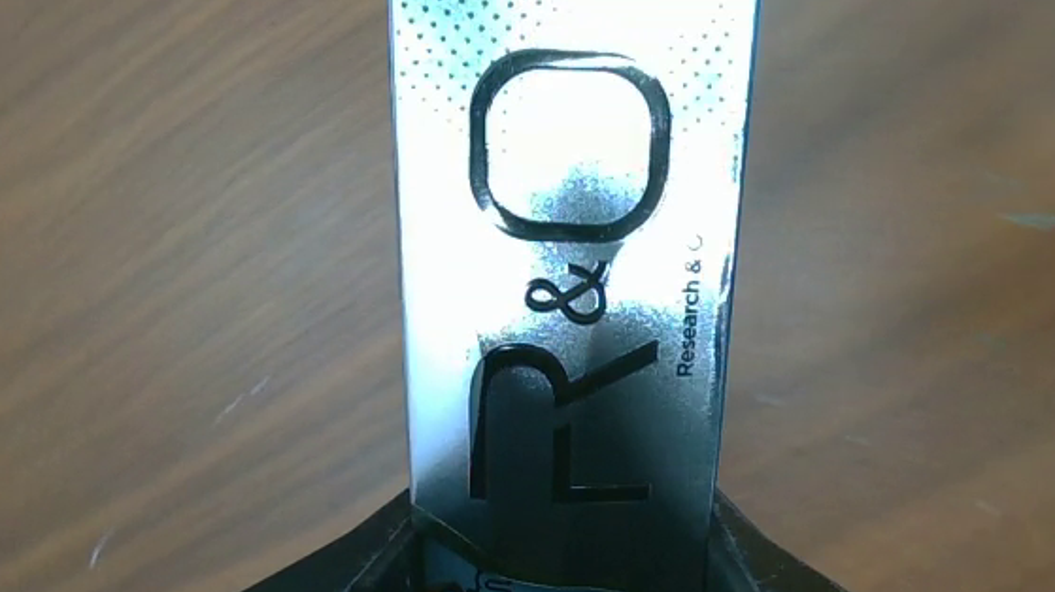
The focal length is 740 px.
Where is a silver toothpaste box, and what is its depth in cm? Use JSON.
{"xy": [574, 63], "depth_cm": 9.5}
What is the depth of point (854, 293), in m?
0.210
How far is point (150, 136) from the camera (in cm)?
19.6
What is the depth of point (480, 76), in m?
0.095
